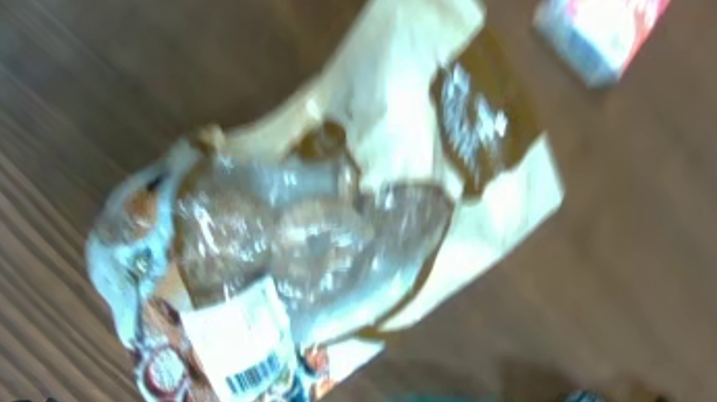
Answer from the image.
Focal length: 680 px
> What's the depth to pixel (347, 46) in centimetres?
Estimated at 29.3 centimeters.
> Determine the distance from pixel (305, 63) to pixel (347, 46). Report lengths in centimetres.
I'd say 3.0 centimeters.
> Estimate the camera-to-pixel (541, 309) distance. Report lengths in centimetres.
36.2 centimeters, roughly.
